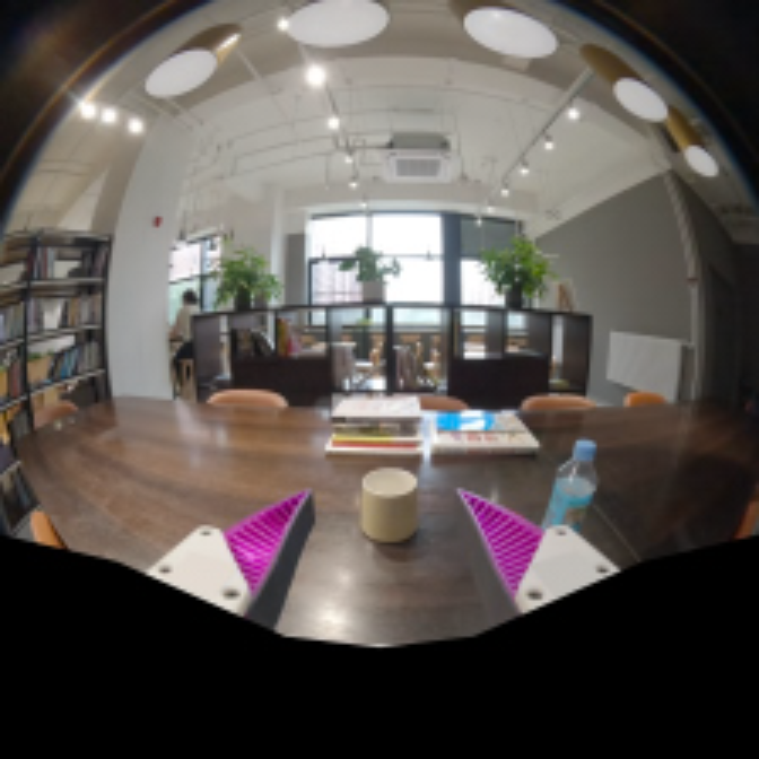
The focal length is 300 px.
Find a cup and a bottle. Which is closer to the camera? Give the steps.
Cup: pixel (391, 506), depth ≈ 38.6 cm
Bottle: pixel (574, 486), depth ≈ 30.8 cm
Comparison: 30.8 < 38.6
Closer to the camera: bottle
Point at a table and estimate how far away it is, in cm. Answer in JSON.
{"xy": [171, 476], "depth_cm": 53.1}
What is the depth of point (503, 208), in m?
5.335
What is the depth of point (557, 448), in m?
0.689
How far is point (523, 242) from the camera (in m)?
1.749
